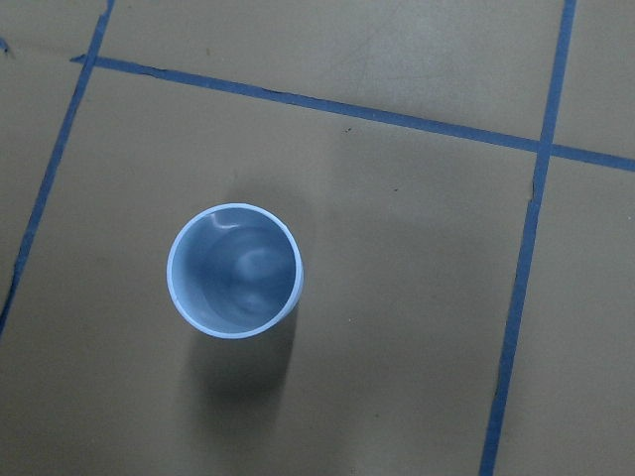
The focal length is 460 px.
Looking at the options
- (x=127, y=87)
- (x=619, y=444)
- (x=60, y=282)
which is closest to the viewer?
(x=619, y=444)

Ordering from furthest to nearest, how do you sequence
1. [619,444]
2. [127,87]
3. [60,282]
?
[127,87] → [60,282] → [619,444]

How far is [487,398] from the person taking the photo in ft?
1.13

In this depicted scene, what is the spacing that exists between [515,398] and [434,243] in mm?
130

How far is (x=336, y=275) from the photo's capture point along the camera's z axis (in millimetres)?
365

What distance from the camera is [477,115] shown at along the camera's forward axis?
1.241ft

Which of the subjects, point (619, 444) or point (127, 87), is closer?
point (619, 444)

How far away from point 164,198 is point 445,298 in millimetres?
243

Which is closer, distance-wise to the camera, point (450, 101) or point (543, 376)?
point (543, 376)

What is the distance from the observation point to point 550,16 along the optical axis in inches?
15.29

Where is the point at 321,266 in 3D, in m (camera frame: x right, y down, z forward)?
(0.003, 0.024, 0.366)

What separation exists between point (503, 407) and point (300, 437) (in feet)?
0.51

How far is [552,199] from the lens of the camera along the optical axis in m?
0.36

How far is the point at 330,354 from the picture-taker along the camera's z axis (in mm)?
355

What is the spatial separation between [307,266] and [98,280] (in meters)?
0.17

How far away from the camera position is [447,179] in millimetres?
371

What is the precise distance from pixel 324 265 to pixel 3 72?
1.114ft

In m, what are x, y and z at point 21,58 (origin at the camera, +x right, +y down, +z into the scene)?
(-0.269, -0.162, 0.413)

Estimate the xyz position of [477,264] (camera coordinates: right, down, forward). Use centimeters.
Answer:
(12.4, 2.2, 35.9)

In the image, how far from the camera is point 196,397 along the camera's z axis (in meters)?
0.36

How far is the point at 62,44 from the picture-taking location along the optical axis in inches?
16.27

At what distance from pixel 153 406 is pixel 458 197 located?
292 millimetres
